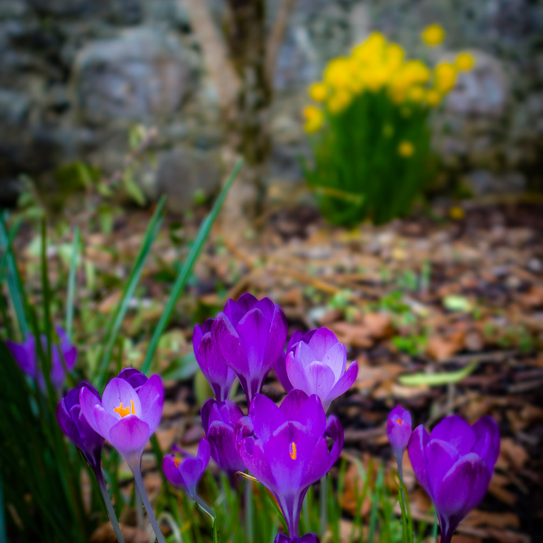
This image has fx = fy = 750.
### Of the two, the grass-like leaf at (187, 269) and the gray rock at (132, 77), which one is farther back?
gray rock

### check: width of the crocus bud at (250, 339) < 0.02 m? Write 1 for yes and 0 for no.
0

### What's the real length of the crocus bud at (250, 339), longest dimension? [m] Just the number.
0.05

### What's the range from the camera to the purple crocus flower at (288, 447)? [m] Just the number.
0.30

### Verify: width of the gray rock at (132, 77) > 0.13 m? Write 1 for yes and 0 for no.
1

### Measured side to side, is the purple crocus flower at (288, 447) larger than 0.065 m? Write 1 for yes and 0 for no.
0

### How far is the crocus petal at (419, 455) from me, looking through this camera? [m] Just the number.
0.31

### Tell me the distance from the viewpoint to the crocus bud at (250, 339). [m] Just the number.
0.33

